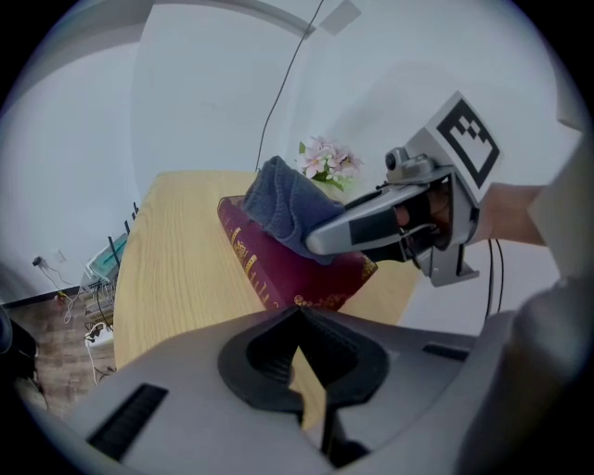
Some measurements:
In this image, the depth of the book @ (302, 270) is roughly 143 millimeters.
The cloth @ (286, 209) lies at roughly 106 millimeters from the camera.
The distance from the cloth @ (286, 209) to point (240, 276) is 112 millimeters.
Point (399, 297) lies at a distance from the book @ (302, 270) of about 222 millimeters.
Straight-line distance, point (384, 147) to point (179, 298): 597 millimeters.
Seen from the camera, of point (265, 202) and point (282, 140) the further one is point (282, 140).
The estimated depth of point (240, 276) from the camera is 166 millimeters.
From the camera, point (353, 136) is more distant than point (384, 147) by 70 millimeters.
